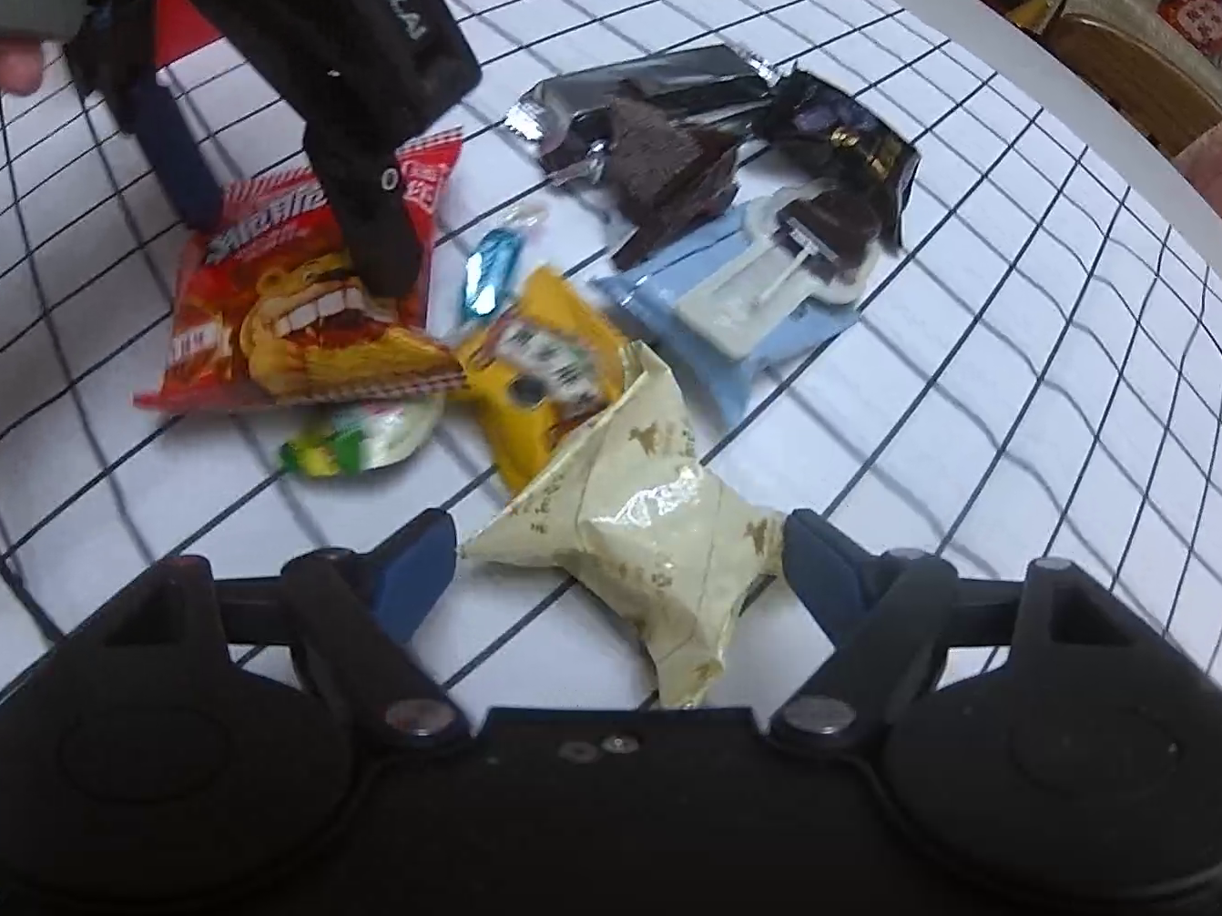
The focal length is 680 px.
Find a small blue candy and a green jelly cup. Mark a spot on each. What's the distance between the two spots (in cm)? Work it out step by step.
Small blue candy: pixel (492, 271), depth: about 20.9 cm
Green jelly cup: pixel (355, 444), depth: about 17.1 cm
Offset across the image: about 5.9 cm
Depth offset = 20.9 - 17.1 = 3.8 cm
Total distance = sqrt(offset across the image^2 + depth offset^2) = sqrt(5.9^2 + 3.8^2) = 7.0 cm
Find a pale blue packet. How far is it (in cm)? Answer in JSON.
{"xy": [728, 326], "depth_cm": 19.9}
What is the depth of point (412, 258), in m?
0.163
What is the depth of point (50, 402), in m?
0.169
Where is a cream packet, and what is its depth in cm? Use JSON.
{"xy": [646, 526], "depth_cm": 14.4}
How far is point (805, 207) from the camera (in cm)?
24.3
